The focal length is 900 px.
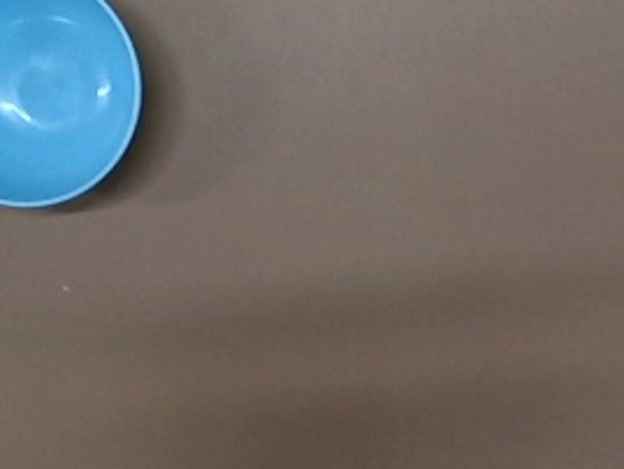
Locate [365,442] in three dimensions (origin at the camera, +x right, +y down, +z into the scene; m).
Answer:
(0.034, 0.133, 0.572)

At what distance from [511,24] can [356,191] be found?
0.449 ft

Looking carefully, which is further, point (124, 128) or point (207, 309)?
point (207, 309)

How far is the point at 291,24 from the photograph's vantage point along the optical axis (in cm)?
54.0

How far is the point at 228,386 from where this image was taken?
22.59 inches

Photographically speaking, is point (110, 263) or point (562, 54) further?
point (110, 263)

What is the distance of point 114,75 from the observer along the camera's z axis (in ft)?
1.751

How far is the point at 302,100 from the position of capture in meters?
0.546

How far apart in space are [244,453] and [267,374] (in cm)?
5.5

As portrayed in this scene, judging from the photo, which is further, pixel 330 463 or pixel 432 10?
pixel 330 463

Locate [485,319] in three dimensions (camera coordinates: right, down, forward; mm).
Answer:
(109, 53, 557)

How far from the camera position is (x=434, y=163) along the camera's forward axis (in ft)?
1.792

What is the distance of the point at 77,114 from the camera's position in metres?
0.546

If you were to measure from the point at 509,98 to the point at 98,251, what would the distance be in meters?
0.270

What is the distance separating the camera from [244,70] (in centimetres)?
54.6

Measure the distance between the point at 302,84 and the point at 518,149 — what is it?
13.7 centimetres

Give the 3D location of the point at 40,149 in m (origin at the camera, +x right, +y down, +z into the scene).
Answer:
(-0.162, -0.051, 0.547)

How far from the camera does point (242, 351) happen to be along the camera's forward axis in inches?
22.45

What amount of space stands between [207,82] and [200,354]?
0.169 meters

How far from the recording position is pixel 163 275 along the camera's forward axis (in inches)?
22.31

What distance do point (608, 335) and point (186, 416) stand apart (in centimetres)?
27.2
